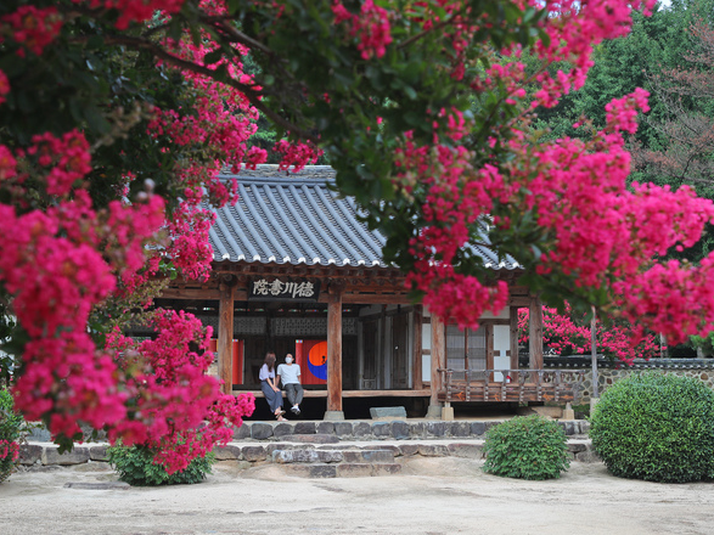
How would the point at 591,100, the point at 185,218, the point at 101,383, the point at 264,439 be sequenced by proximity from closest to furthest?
the point at 101,383
the point at 185,218
the point at 264,439
the point at 591,100

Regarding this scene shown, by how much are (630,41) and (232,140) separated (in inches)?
1045

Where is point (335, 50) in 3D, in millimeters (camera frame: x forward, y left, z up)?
(2261, 69, 687)

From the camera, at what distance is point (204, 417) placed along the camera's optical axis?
4251 mm

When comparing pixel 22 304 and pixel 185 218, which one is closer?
pixel 22 304

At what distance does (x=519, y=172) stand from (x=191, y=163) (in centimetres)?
184

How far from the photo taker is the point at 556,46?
9.05 feet

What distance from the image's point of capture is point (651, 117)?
83.7ft

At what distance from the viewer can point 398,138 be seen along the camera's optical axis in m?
2.62

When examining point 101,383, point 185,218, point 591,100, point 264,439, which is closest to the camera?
point 101,383

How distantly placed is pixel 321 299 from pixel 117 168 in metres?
11.7

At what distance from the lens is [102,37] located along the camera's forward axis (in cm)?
267

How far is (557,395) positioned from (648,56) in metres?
16.7

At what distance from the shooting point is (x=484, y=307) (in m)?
2.61

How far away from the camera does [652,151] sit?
77.8 feet

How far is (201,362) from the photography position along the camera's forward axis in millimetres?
4158

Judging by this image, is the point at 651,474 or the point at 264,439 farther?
the point at 264,439

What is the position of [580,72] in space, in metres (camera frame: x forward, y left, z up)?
(2.94, -0.91, 0.80)

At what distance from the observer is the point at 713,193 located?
74.2 ft

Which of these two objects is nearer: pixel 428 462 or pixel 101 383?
pixel 101 383

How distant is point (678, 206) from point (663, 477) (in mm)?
9901

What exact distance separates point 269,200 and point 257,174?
140cm

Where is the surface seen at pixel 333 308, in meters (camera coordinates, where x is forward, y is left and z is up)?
(14.95, 0.48, -0.85)
